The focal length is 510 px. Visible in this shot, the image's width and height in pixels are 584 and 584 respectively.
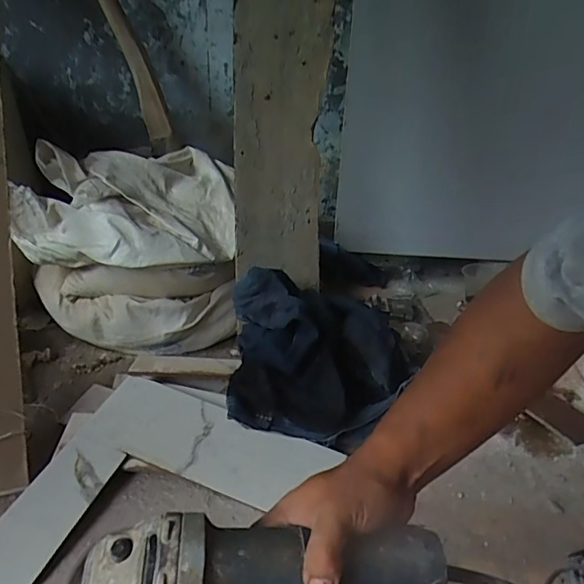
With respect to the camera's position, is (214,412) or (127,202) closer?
(214,412)

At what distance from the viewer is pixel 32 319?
105.6cm

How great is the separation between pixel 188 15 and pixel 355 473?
98.3 cm

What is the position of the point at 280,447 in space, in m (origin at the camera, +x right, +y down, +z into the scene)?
(-0.019, 0.243, 0.796)

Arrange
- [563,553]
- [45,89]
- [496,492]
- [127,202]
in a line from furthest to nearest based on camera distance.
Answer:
[45,89], [127,202], [496,492], [563,553]

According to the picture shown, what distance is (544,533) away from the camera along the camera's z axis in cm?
70.1

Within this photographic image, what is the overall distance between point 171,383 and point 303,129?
0.496 m

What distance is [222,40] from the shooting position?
3.404 feet

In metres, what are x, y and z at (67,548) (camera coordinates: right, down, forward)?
(-0.295, 0.337, 0.668)

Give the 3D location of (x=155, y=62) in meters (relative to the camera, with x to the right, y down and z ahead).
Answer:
(-0.289, -0.484, 1.075)

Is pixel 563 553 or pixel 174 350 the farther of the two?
pixel 174 350

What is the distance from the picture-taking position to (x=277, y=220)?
0.928m

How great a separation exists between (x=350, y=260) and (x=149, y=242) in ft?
1.760

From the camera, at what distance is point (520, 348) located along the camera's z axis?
38.8cm

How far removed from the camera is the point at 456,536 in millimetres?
702

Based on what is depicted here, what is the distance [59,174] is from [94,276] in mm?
203

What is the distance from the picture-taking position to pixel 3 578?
0.611 m

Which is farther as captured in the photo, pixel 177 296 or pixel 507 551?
pixel 177 296

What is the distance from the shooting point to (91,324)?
3.219 feet

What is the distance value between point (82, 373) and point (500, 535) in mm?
747

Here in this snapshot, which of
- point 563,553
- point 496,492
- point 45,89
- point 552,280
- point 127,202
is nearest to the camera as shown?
point 552,280

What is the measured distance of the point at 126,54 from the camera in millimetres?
1005

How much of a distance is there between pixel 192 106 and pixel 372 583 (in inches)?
39.43
